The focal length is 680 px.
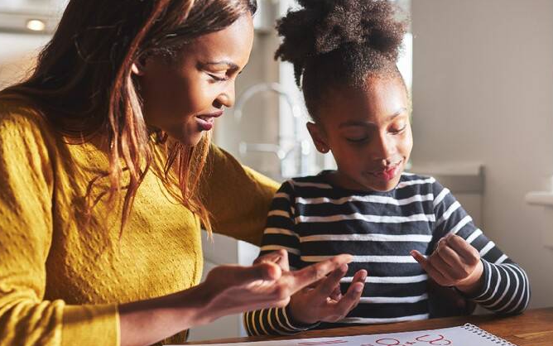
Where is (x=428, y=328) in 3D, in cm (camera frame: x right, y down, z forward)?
(20, 20, 88)

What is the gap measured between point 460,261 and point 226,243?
72 centimetres

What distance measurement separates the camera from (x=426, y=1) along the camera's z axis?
5.42 ft

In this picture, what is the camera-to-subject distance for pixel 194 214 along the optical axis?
1.02 metres

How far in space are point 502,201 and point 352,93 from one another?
58cm

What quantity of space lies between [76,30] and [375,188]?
0.47 metres

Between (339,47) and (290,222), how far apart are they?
0.28m

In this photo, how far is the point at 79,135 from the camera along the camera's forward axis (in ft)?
2.73

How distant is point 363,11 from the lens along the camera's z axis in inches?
41.0

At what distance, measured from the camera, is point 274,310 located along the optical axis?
0.94m

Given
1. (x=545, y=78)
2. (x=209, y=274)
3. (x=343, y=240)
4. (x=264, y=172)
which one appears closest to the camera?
(x=209, y=274)

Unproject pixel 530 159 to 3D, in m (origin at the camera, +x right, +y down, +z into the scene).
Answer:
(0.50, -0.03, 1.31)

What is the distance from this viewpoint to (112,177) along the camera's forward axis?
786mm

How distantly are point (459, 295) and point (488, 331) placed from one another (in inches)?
7.3

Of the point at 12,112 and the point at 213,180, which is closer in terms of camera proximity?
the point at 12,112

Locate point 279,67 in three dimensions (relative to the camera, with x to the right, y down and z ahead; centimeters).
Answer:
(1, -48, 308)

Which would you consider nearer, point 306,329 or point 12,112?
point 12,112

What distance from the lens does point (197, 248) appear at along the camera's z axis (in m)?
1.01

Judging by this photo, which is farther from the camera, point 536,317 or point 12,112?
point 536,317

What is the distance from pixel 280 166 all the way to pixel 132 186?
5.52 feet

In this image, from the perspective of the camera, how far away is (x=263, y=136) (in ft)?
11.0

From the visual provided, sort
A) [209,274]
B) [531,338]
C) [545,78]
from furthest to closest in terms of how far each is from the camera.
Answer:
[545,78], [531,338], [209,274]

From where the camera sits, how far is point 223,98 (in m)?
0.87
